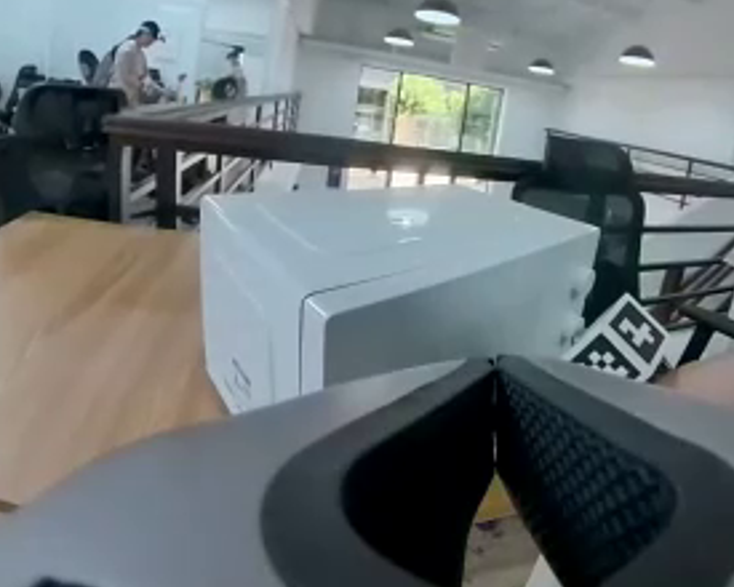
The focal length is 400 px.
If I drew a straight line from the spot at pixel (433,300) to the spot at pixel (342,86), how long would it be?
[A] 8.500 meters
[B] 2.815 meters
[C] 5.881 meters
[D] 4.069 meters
C
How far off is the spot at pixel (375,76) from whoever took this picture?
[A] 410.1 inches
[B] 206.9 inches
B
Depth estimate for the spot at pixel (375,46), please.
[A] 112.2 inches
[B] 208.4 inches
B
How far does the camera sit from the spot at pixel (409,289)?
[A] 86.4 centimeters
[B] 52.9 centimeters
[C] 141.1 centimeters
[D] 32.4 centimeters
D
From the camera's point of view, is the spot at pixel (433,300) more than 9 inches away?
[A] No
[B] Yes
B
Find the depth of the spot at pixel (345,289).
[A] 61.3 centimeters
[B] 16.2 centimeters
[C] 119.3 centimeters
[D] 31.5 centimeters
D
